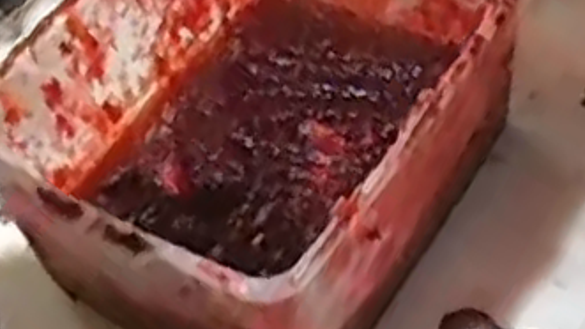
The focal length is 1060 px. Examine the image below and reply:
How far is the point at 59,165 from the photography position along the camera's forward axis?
33.56 inches

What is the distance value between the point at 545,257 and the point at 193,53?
1.157 ft

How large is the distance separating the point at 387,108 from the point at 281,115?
0.088 m

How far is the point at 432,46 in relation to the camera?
929 mm

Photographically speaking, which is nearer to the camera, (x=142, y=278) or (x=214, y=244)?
(x=142, y=278)

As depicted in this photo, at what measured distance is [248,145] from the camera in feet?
2.840

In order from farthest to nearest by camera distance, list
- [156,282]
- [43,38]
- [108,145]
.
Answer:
[108,145], [43,38], [156,282]

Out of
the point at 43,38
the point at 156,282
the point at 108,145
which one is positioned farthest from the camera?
the point at 108,145

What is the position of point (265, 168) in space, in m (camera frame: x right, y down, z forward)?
(-0.021, 0.003, 0.848)

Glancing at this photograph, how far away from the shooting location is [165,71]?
3.040 ft

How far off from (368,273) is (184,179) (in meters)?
0.199

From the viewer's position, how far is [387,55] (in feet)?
3.108

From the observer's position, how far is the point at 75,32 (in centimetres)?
82.6

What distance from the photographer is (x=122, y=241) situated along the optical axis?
0.658 m

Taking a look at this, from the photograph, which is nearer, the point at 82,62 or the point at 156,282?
the point at 156,282

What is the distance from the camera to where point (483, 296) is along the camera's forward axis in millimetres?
801

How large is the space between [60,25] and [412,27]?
12.00 inches

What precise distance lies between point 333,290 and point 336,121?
0.677ft

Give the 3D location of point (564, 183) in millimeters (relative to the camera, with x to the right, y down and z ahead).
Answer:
(225, 16, 869)

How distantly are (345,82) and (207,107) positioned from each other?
0.118 meters

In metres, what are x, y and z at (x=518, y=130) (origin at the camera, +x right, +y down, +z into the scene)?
(0.194, -0.030, 0.904)

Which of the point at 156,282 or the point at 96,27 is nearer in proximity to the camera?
the point at 156,282

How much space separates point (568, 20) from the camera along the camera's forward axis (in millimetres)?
992
